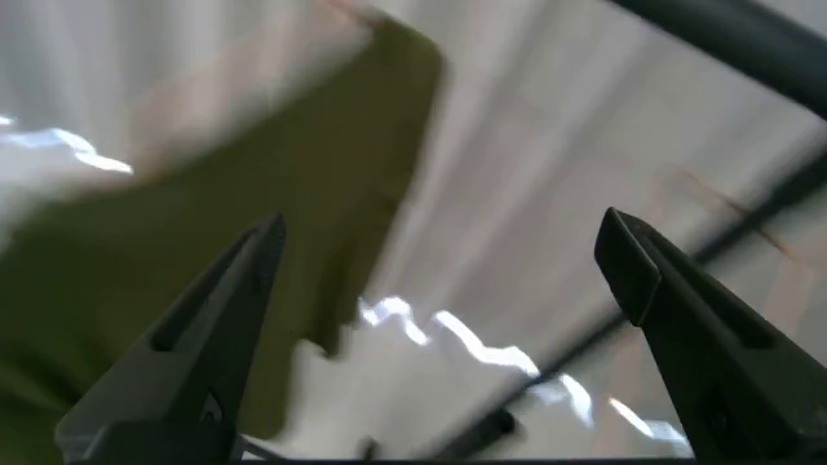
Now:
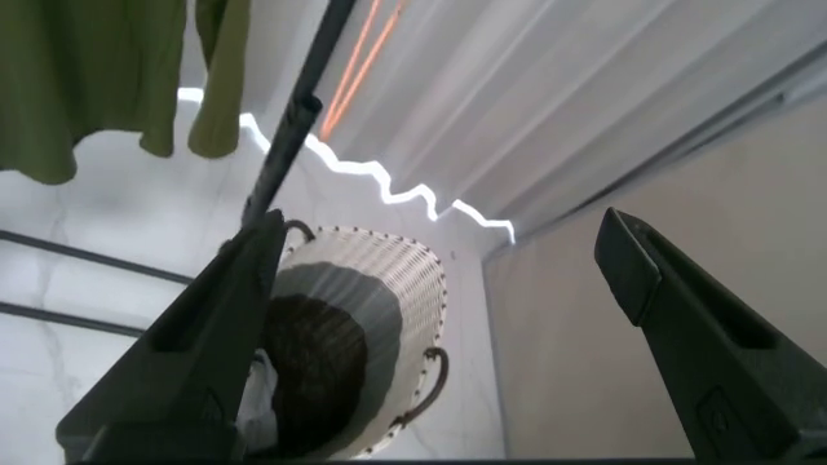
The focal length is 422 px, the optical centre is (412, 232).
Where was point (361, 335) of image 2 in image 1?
out of view
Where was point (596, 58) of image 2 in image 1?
[806, 286]
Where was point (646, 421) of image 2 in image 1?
out of view
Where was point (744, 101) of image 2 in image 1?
out of view
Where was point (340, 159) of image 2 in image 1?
[486, 351]
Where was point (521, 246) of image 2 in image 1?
out of view
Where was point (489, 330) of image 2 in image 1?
out of view
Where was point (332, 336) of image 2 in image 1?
out of view
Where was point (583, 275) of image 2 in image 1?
out of view
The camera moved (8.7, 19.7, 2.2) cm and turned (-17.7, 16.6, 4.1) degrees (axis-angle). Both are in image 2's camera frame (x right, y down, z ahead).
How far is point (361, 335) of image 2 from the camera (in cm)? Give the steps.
Match in image 1: out of view, so can't triangulate
Depth by eye ≈ 97.9 cm
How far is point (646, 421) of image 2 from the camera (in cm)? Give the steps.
Match in image 1: out of view, so can't triangulate
Depth by eye ≈ 94.1 cm
